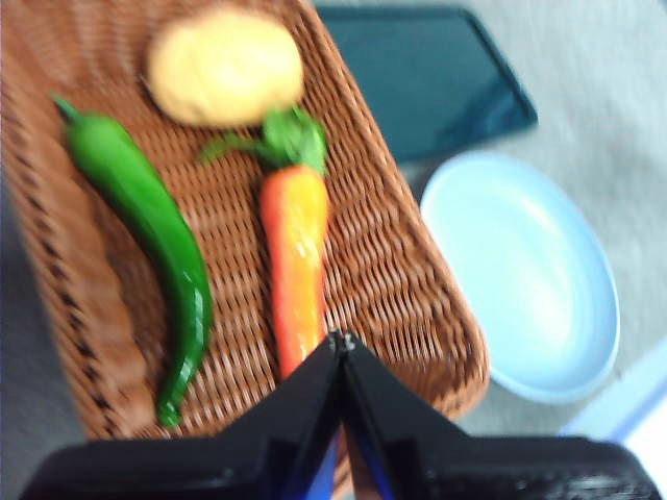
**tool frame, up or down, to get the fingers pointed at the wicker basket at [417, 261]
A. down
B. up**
A. down

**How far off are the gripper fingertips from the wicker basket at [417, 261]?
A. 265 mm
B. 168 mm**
B. 168 mm

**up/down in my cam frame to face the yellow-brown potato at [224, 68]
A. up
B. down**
A. up

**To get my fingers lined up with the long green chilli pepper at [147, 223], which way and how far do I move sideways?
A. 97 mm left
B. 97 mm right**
A. 97 mm left

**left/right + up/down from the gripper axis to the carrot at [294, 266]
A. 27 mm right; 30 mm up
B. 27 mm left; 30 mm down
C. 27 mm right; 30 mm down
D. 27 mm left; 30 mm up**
B. 27 mm left; 30 mm down

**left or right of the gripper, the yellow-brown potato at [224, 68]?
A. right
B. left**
B. left

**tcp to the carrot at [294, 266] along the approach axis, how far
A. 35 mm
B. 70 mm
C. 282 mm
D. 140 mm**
D. 140 mm

